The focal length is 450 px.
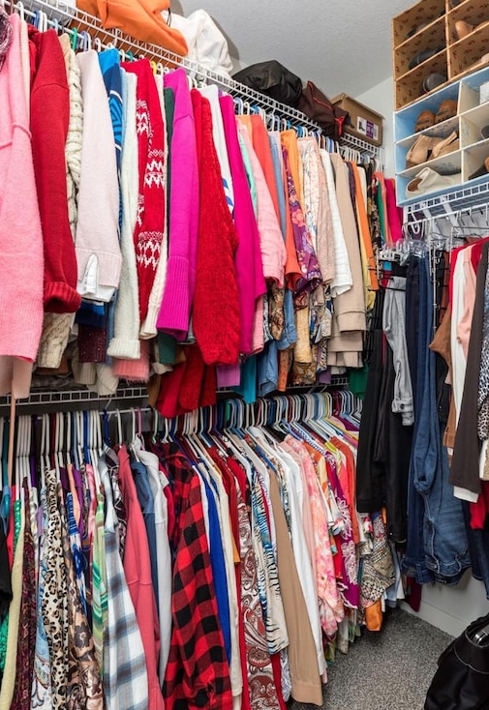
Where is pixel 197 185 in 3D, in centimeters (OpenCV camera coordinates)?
(-13, -45, 126)

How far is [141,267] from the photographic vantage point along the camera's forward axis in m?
1.16

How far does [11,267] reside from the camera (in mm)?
889

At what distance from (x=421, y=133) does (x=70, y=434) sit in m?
1.72

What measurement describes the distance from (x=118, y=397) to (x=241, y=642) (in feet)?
2.93

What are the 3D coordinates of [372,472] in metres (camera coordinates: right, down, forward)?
(0.47, 0.44, 1.67)

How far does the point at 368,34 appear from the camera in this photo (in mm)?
2041

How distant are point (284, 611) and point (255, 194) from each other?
4.35 ft

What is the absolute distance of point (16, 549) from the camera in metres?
1.08

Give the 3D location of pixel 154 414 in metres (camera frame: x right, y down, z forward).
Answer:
(-0.33, 0.22, 1.62)

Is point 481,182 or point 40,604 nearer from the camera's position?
point 40,604

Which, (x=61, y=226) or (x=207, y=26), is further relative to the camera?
(x=207, y=26)

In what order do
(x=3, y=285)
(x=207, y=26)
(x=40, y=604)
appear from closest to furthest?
(x=3, y=285) < (x=40, y=604) < (x=207, y=26)

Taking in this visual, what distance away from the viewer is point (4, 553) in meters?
1.04

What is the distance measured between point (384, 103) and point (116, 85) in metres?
1.64

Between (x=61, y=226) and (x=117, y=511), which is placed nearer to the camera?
(x=61, y=226)

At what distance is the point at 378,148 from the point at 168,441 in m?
1.79

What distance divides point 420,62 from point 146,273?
1509 mm

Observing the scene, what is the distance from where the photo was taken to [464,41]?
1.71 meters

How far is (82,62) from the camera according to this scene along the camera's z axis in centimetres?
120

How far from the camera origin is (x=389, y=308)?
1679mm

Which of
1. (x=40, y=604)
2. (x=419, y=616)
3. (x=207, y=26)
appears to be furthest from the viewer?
(x=419, y=616)

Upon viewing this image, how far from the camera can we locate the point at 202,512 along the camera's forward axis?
1.31 metres
